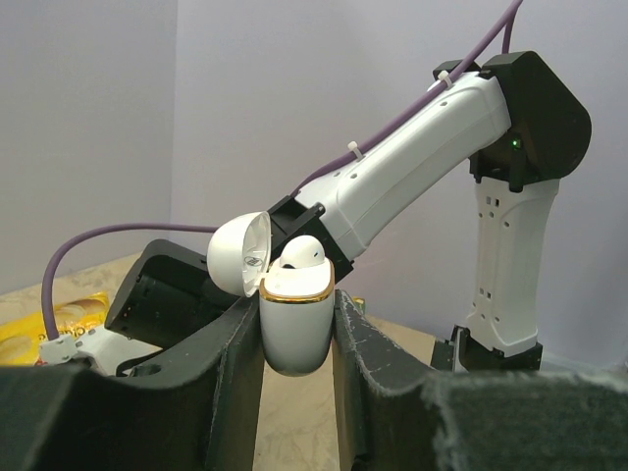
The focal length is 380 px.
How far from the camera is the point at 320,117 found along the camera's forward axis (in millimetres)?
783

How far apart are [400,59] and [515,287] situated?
492mm

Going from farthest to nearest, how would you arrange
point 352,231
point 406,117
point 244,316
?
1. point 406,117
2. point 352,231
3. point 244,316

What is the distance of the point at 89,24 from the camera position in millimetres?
682

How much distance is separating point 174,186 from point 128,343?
726 millimetres

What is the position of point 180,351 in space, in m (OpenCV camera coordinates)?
(-0.032, 0.025, 0.086)

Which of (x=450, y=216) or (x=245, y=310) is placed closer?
(x=245, y=310)

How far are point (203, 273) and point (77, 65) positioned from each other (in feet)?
2.11

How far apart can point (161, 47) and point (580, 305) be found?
0.99m

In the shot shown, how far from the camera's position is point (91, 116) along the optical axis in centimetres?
72.7

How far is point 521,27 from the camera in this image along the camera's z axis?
61.7 centimetres

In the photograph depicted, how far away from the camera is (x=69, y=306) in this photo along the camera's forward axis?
0.56 m

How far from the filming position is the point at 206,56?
33.54 inches

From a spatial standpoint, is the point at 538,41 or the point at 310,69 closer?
the point at 538,41

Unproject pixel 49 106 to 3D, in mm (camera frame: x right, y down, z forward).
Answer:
(-468, -228, 653)

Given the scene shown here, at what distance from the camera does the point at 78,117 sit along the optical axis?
27.67 inches

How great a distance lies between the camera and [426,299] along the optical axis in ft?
2.57

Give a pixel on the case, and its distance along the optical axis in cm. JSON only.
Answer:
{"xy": [295, 334], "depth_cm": 10.9}
